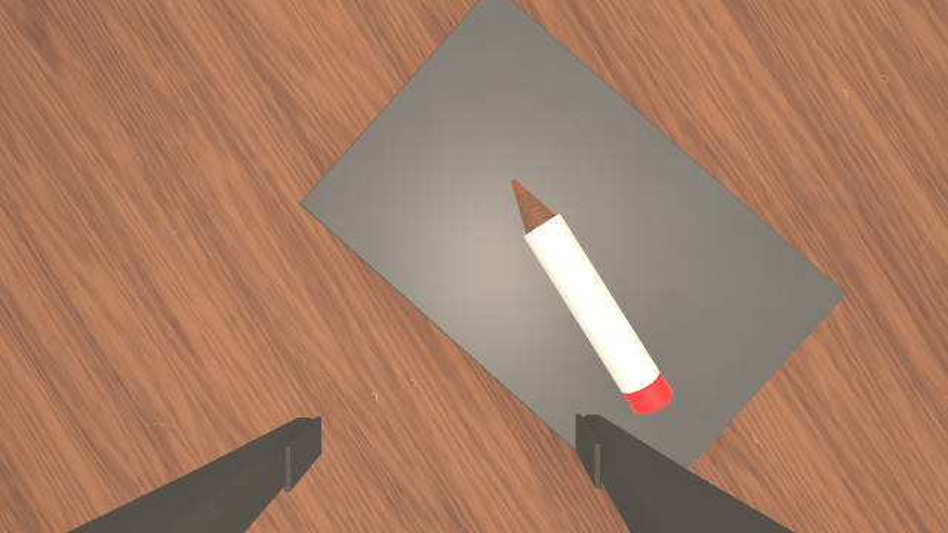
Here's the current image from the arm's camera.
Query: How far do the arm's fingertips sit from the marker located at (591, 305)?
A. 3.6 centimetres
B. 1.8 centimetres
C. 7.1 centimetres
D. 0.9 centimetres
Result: C. 7.1 centimetres
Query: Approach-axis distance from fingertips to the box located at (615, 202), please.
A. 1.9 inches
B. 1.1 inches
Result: A. 1.9 inches
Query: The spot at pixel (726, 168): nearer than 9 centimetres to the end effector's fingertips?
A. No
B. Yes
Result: A. No
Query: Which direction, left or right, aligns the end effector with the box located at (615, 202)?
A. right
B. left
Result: A. right
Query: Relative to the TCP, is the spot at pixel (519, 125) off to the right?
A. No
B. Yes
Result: B. Yes
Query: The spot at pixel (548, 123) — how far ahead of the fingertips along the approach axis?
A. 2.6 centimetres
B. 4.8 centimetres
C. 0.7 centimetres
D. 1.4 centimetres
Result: B. 4.8 centimetres
